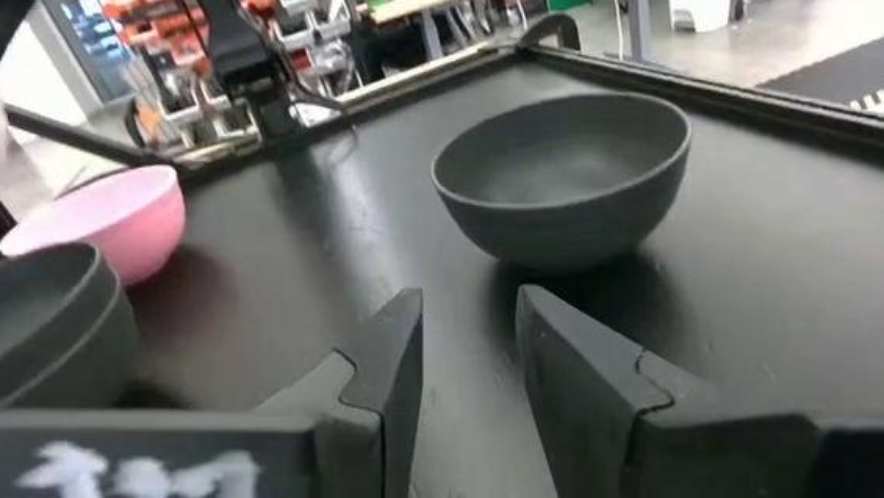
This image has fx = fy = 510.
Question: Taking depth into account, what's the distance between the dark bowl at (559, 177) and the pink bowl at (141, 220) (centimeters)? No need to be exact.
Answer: about 34 centimeters

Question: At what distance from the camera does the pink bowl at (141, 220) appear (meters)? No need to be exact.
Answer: about 0.43 meters

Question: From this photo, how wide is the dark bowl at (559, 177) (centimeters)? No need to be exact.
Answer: about 12 centimeters

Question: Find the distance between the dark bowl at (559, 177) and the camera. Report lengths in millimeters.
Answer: about 362 millimeters

